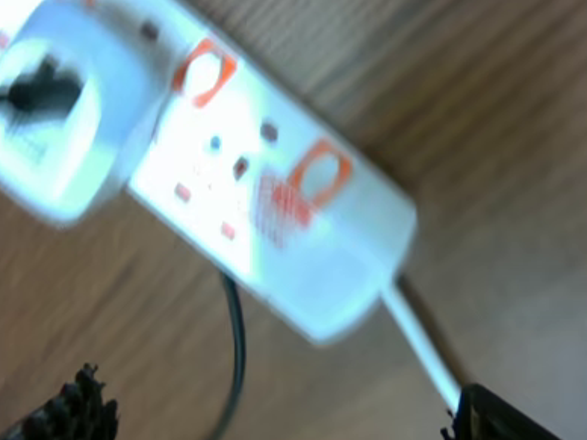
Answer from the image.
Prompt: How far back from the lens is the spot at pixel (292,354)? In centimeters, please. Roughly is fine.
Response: approx. 23 centimeters

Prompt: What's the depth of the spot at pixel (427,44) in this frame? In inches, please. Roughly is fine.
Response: approx. 7 inches

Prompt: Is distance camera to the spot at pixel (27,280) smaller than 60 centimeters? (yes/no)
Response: yes

